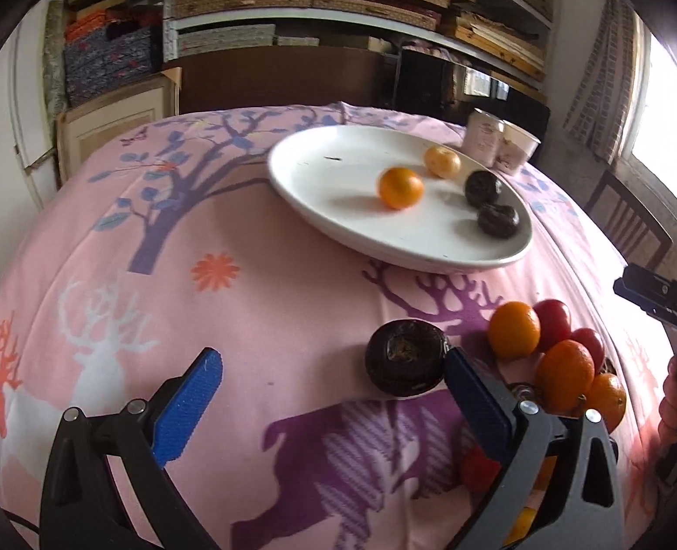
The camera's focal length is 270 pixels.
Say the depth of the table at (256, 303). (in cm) 15.1
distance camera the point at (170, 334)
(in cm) 12.8
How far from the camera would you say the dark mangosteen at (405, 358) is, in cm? 11.1
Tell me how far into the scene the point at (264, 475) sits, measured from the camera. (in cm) 9.1
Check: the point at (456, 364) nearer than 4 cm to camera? No
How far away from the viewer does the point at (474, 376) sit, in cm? 8.6
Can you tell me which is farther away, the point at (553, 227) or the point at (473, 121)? point at (473, 121)
